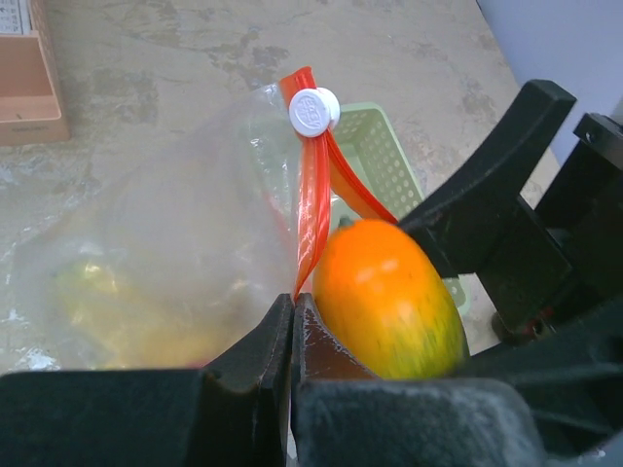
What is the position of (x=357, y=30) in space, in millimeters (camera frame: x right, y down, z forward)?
(73, -364, 664)

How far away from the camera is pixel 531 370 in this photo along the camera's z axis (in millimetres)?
112

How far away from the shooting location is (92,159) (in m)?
0.434

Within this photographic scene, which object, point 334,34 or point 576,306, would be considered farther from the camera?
point 334,34

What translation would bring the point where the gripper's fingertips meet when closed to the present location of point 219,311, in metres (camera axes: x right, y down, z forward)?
(-0.094, 0.054, 0.250)

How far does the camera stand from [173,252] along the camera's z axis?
0.418m

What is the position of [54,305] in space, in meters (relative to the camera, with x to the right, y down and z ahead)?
(-0.262, 0.069, 0.374)

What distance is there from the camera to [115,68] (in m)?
0.480

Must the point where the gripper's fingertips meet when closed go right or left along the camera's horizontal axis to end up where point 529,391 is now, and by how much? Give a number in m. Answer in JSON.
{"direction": "right", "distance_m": 0.075}

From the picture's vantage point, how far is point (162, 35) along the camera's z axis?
52.1 cm

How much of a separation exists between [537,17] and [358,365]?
95.2 centimetres

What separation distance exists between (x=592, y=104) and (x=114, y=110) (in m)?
0.815

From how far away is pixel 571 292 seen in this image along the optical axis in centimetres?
15.2

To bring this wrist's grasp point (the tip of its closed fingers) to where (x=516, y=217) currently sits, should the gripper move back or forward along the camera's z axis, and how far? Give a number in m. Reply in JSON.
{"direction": "forward", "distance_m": 0.025}

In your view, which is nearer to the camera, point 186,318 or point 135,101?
point 186,318

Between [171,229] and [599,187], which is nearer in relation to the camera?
[599,187]

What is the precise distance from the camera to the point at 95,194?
0.423 m

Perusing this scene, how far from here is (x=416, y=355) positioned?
12.4 cm

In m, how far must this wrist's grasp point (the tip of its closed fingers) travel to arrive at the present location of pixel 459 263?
0.092

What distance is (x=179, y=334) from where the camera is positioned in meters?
0.384

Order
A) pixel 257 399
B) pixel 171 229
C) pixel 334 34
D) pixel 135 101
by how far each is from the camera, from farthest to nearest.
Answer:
1. pixel 334 34
2. pixel 135 101
3. pixel 171 229
4. pixel 257 399

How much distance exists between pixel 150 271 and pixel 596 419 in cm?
39.2

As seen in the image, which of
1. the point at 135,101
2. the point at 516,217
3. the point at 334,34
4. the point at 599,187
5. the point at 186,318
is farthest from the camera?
the point at 334,34

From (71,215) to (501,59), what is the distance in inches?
33.07

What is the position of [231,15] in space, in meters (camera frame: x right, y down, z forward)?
(-0.131, -0.340, 0.575)

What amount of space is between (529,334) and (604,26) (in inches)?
30.60
